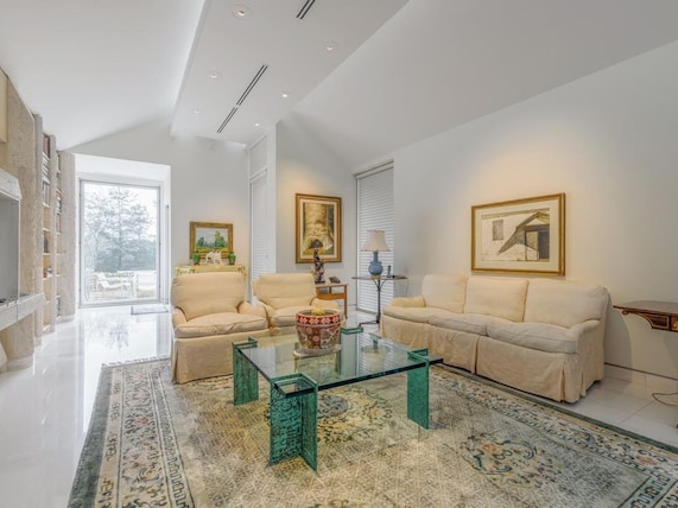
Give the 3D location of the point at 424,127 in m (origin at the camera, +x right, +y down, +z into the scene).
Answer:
(1.18, -1.74, 4.89)

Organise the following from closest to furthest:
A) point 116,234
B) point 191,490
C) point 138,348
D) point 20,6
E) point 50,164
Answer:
point 191,490 < point 20,6 < point 138,348 < point 50,164 < point 116,234

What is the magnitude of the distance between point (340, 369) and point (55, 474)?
1.57m

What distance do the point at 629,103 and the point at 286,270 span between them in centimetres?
466

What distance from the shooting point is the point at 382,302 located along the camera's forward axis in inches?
238

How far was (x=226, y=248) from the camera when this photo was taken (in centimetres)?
703

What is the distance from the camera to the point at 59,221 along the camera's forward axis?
5718 millimetres

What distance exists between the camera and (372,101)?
4891 millimetres

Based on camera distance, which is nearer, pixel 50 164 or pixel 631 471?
pixel 631 471

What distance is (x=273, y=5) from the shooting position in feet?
9.53

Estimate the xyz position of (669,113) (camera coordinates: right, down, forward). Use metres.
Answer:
(2.65, -1.13, 2.85)

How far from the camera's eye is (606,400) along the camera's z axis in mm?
2742

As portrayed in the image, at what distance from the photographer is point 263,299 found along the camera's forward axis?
4.22 m

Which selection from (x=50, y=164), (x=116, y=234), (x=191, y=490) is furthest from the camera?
(x=116, y=234)

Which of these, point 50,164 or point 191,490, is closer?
point 191,490

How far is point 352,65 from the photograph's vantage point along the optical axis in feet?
14.7

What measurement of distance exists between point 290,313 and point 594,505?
2.80 m

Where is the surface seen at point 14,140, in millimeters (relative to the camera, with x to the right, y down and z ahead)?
(-3093, -1083, 3381)

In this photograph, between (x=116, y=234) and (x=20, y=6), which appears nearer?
(x=20, y=6)

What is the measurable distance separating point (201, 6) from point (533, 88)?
338cm

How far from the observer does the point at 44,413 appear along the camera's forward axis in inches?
97.8

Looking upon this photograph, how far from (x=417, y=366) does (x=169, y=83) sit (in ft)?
16.7

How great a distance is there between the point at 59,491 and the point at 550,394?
3.11 m
